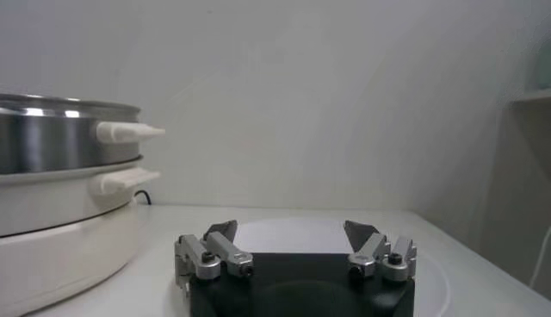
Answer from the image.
Operator: Taking depth into account, what's the distance between the spot at pixel column 262, row 134 and the spot at pixel column 507, row 286 in inches?
Robot: 20.2
Operator: What's the distance from my viewpoint to the spot at pixel column 507, row 286 in inches?
Robot: 14.3
Operator: distance from camera to the spot at pixel column 194, row 21 in inches?
Robot: 25.7
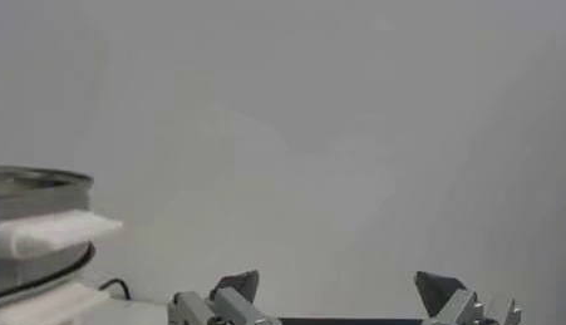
Operator: Taking depth into account, what's the distance between the spot at pixel column 533, row 67 and the spot at pixel column 429, row 132 in inches?
Robot: 6.5
Operator: What's the distance from my viewpoint to the spot at pixel column 249, row 83 in inches?
Robot: 24.8
Operator: distance from camera to the spot at pixel column 18, row 290 in inches?
Robot: 11.9
